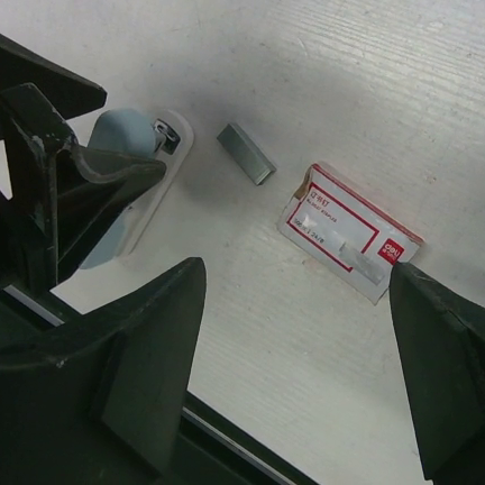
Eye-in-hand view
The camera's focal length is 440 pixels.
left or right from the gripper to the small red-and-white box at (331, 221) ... Right
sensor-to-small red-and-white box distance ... 222 mm
